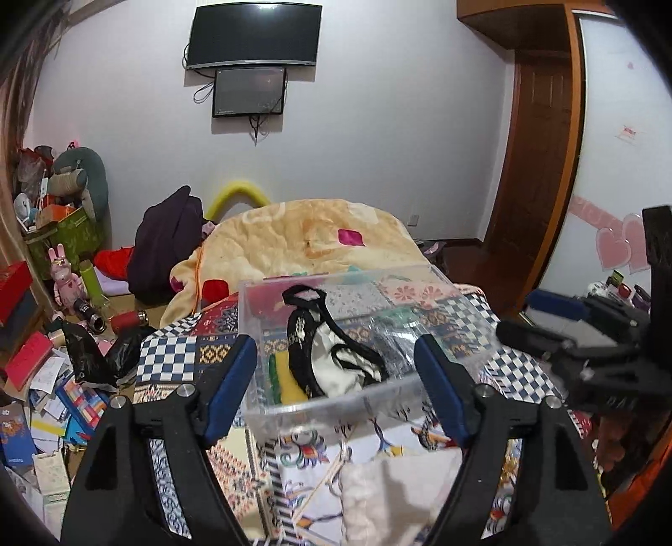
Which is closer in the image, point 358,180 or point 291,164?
point 291,164

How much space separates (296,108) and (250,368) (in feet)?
5.035

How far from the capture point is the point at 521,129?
5.041 ft

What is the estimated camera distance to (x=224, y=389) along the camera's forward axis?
7.6 centimetres

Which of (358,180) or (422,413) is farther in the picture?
(358,180)

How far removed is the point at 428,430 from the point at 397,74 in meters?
1.822

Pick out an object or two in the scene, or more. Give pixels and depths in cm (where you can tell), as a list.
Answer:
- white cloth (399, 494)
- yellow-green sponge (285, 377): 22.0 cm
- black-and-white garment (332, 356): 25.8 cm
- cream blanket (318, 239): 78.2 cm
- clear plastic box (336, 404)

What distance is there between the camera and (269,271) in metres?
0.691

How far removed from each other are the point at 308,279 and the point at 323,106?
4.613ft

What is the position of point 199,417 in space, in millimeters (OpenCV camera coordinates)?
(-42, 45, 62)

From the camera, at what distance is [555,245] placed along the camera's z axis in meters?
1.012

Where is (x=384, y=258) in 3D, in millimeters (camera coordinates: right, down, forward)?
(142, -37, 749)

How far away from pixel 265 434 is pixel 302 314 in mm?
119

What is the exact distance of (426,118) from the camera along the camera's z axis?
1.513m

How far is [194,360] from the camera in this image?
0.864 ft

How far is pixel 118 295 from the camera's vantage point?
0.707 meters

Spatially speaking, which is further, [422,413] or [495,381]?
[495,381]

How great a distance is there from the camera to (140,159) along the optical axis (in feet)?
3.577
